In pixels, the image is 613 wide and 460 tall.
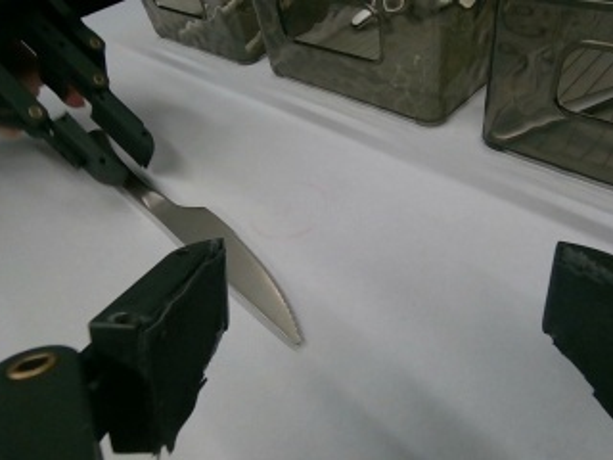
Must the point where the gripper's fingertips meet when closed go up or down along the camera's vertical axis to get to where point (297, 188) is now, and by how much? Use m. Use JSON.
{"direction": "up", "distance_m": 0.028}

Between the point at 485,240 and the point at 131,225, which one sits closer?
the point at 485,240

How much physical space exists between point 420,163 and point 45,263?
19.9cm

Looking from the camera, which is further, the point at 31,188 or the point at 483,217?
the point at 31,188

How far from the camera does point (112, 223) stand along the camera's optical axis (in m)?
0.234

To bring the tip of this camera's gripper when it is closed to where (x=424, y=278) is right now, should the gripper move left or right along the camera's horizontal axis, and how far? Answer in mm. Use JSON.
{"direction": "right", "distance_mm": 28}

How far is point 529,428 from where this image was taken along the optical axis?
11.8 centimetres

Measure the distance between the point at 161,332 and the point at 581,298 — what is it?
0.079m

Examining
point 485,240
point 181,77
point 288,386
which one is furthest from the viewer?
point 181,77

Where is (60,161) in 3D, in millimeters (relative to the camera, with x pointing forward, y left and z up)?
(294, 164, 46)

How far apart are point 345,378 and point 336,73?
0.191 meters

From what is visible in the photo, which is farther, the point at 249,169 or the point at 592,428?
the point at 249,169

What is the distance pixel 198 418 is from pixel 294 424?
0.034 m

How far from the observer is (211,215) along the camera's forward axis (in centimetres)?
21.8

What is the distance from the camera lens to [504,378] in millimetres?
130

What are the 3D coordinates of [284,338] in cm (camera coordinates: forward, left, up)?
(15.9, 0.8, -4.1)

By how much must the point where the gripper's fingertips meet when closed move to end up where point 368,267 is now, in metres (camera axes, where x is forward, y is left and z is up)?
(0.062, -0.007, -0.009)

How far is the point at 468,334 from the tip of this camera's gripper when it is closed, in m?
0.059

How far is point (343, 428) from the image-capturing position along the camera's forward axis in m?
0.130

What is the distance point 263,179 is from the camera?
228 millimetres

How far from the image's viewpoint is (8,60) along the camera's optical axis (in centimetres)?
24.2

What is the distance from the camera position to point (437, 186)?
0.652 ft

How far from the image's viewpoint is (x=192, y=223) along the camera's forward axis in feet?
0.711

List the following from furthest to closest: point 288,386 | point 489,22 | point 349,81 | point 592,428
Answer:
point 349,81 → point 489,22 → point 288,386 → point 592,428

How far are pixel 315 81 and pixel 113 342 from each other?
251 millimetres

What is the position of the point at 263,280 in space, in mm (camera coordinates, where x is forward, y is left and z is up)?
(181, 18, -22)

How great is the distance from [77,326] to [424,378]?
14.8 centimetres
